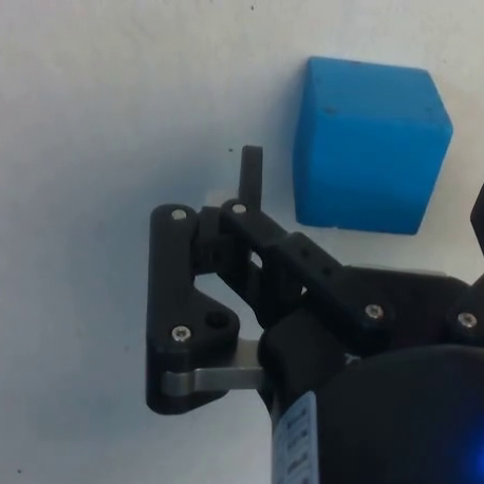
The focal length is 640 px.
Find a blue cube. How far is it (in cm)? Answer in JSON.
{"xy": [369, 143], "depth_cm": 23.2}
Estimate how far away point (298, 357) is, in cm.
13.7
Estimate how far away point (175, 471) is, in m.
0.441
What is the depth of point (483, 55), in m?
0.266
